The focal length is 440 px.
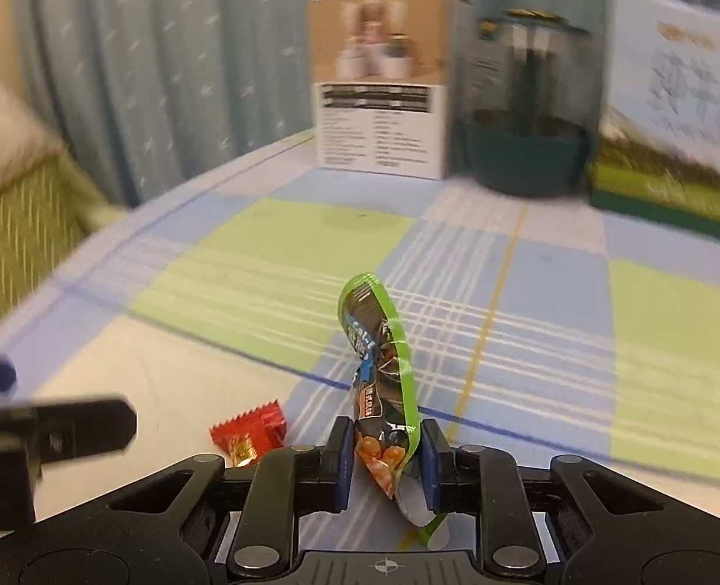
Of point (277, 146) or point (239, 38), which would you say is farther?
point (239, 38)

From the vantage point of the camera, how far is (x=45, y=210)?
0.795 meters

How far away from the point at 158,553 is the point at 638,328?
252 millimetres

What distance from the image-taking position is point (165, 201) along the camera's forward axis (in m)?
0.420

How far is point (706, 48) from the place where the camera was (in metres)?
0.232

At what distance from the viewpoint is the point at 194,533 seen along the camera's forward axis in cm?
6.6

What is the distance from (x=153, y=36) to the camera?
76.9 cm

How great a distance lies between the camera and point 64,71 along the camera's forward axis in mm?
873

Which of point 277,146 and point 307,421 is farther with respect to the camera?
point 277,146

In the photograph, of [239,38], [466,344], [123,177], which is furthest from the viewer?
[123,177]

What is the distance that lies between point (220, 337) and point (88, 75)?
3.488 ft

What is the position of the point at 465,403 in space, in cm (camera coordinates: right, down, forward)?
(4.6, 4.9, 18.7)

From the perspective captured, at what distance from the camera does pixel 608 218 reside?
0.333 meters

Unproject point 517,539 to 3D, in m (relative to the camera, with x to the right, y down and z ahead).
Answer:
(0.024, 0.038, 0.057)

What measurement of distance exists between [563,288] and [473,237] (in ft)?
0.268

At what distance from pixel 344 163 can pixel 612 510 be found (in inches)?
16.47

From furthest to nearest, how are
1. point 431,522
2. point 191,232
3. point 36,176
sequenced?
1. point 36,176
2. point 191,232
3. point 431,522

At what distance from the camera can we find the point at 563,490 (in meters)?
0.072

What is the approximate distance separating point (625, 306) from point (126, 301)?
326mm

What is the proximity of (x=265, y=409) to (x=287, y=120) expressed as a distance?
657mm

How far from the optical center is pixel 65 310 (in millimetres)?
276

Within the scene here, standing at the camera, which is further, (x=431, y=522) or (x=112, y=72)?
(x=112, y=72)

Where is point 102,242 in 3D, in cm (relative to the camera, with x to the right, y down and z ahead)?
(-23.7, -4.9, 35.7)
